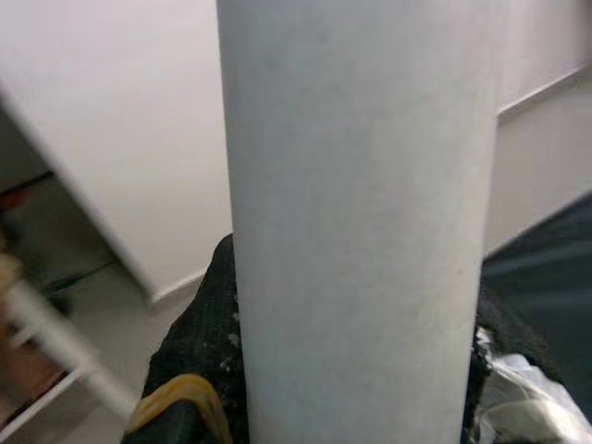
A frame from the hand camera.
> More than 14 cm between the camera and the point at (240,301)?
No
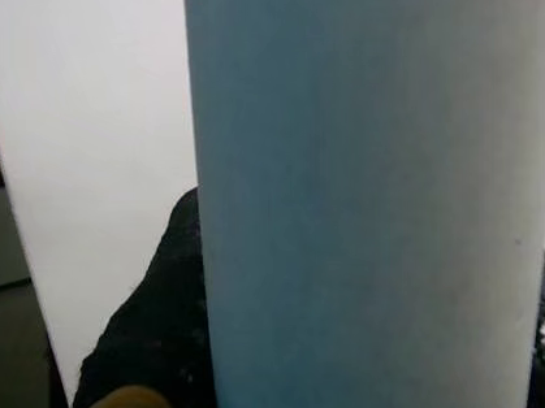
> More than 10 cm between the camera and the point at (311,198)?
No
